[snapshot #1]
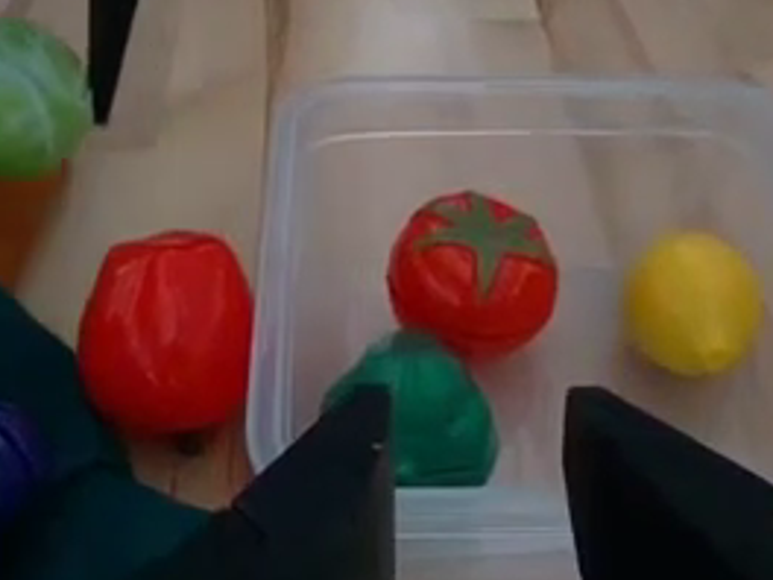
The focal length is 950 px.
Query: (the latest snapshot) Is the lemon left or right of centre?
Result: right
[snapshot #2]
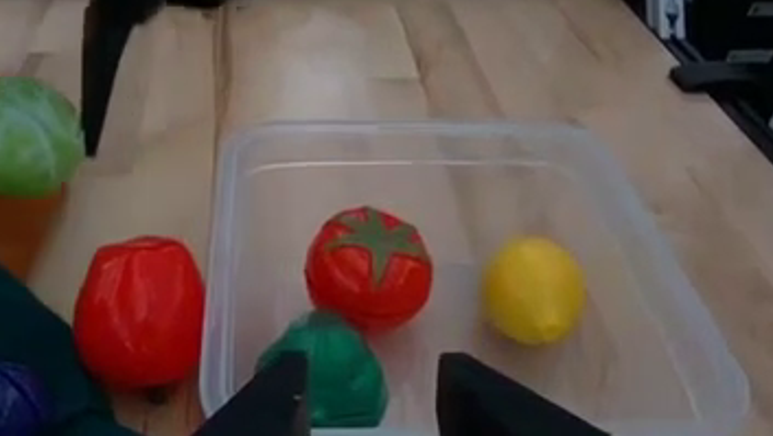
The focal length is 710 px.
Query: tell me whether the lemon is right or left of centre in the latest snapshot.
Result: right
